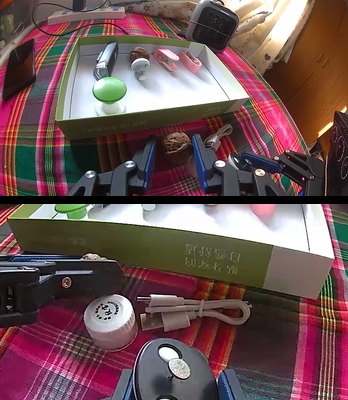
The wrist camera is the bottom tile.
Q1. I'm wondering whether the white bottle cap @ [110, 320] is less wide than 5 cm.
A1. Yes

